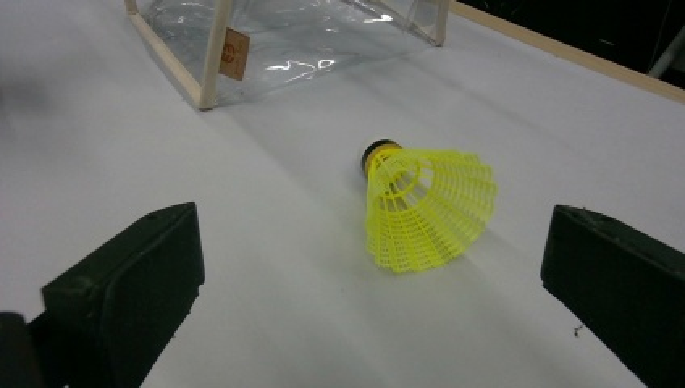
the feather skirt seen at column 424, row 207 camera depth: 191mm
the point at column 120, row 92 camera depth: 268mm
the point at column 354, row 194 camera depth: 207mm
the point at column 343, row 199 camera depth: 204mm
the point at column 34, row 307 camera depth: 147mm
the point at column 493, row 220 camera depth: 198mm
